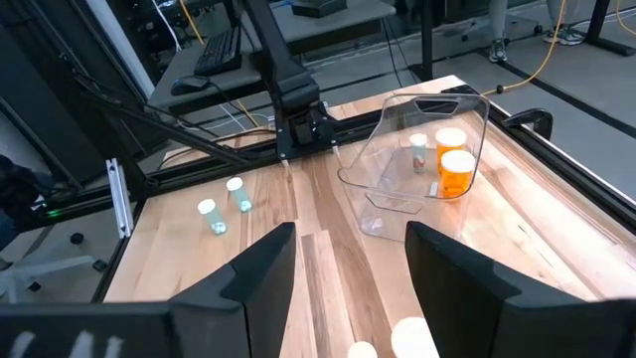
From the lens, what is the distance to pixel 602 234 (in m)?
0.40

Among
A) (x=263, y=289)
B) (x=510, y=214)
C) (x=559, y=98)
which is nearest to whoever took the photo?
(x=263, y=289)

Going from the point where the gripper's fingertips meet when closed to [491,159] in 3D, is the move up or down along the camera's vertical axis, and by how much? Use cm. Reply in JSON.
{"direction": "up", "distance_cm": 5.0}

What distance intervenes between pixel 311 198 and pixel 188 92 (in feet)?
1.94

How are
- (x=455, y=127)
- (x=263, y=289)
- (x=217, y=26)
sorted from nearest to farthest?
(x=263, y=289) → (x=455, y=127) → (x=217, y=26)

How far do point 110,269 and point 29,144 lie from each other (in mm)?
2414

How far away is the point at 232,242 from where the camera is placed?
52.3 cm

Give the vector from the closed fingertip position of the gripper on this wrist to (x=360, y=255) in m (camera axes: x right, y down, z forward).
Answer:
(0.039, 0.089, 0.340)

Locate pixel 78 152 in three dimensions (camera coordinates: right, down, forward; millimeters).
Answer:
(-1865, -194, 2395)

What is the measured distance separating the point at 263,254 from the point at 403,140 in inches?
22.35

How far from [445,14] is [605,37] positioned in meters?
1.36

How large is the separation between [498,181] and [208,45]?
1.14 metres

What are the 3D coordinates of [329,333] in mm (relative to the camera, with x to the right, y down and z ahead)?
(5, 181, 373)

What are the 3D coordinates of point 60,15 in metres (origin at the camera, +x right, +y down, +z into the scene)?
(-1.950, -1.198, 2.335)

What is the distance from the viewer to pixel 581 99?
6.703 ft

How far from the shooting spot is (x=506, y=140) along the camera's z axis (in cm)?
57.5

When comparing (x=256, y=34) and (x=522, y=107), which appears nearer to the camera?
(x=256, y=34)

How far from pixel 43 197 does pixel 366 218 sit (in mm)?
699

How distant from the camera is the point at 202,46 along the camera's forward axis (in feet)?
4.31

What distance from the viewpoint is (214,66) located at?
99.0 centimetres

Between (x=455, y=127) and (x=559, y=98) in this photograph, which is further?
(x=559, y=98)

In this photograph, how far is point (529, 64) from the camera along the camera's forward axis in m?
2.55

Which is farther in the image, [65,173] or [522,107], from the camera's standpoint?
[65,173]

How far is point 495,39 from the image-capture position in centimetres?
274.7

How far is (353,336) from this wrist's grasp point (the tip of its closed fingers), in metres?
0.30

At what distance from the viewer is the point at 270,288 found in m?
0.07

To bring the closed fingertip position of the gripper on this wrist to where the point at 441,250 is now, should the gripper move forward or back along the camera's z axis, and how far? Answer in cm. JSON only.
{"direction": "back", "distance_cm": 2.8}
